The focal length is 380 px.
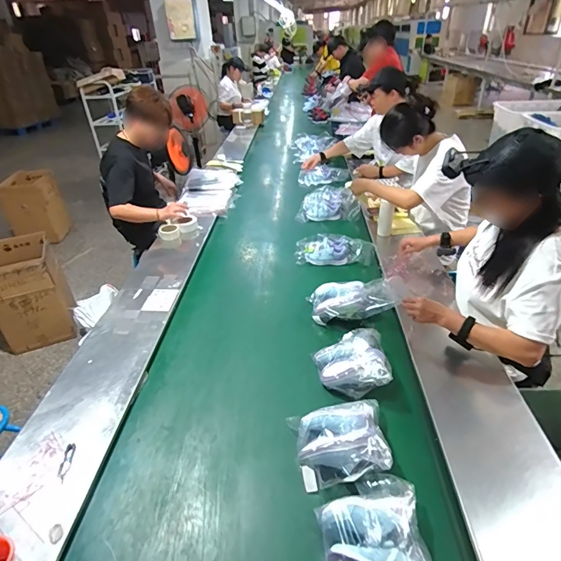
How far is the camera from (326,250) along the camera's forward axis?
1.60m

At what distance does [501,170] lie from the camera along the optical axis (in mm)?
1007

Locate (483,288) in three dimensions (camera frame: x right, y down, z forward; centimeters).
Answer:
(58.9, 2.4, 110.2)

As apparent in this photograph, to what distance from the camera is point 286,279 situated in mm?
1584

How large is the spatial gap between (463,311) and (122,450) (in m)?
1.02

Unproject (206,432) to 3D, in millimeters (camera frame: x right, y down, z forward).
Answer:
(-188, 388, 971)

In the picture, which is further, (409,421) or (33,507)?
(409,421)

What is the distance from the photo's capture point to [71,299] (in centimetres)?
222.4

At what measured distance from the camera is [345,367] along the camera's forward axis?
40.89 inches

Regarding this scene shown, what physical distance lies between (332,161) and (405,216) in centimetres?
104.2

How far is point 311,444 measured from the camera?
87.2 centimetres

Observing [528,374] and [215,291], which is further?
[215,291]

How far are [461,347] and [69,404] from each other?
1.13 meters

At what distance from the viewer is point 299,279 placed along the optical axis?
1570mm

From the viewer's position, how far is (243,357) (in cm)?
120.9

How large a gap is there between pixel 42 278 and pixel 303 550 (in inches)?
75.82

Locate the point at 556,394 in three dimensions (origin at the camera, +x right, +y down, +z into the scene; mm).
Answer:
(831, 342, 1142)

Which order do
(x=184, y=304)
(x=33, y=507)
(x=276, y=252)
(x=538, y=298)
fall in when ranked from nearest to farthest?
(x=33, y=507)
(x=538, y=298)
(x=184, y=304)
(x=276, y=252)

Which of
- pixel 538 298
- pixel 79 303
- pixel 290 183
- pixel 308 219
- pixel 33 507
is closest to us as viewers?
pixel 33 507

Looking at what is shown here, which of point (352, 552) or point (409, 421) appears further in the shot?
point (409, 421)

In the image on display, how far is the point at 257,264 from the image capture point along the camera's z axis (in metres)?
1.67

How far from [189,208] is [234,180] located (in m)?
0.52

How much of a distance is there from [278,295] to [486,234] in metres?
0.75
